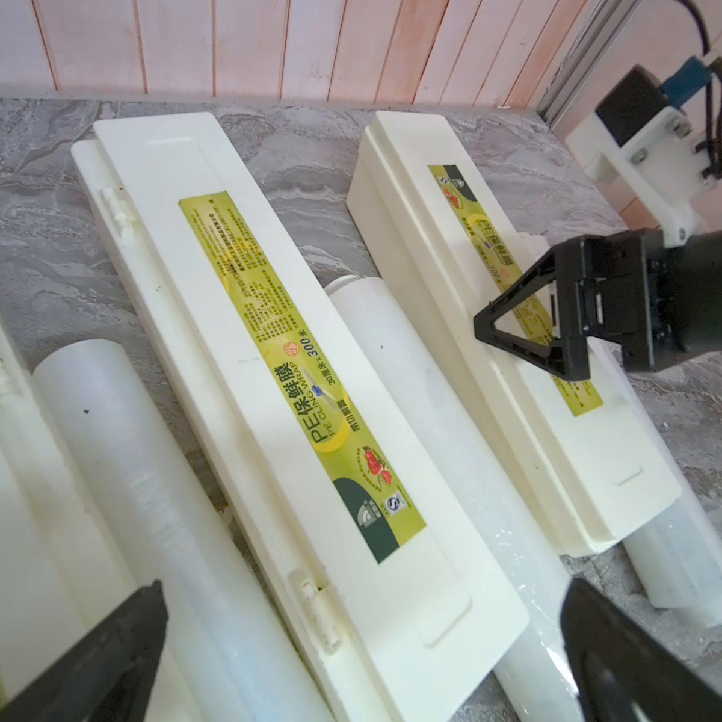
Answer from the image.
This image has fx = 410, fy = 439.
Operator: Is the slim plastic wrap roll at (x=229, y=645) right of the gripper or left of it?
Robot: Left
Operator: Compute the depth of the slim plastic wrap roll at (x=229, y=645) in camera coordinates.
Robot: Approximately 0.160 meters
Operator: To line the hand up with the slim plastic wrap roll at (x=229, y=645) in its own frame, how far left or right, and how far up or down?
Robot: Left: 0.052 meters; down: 0.075 meters
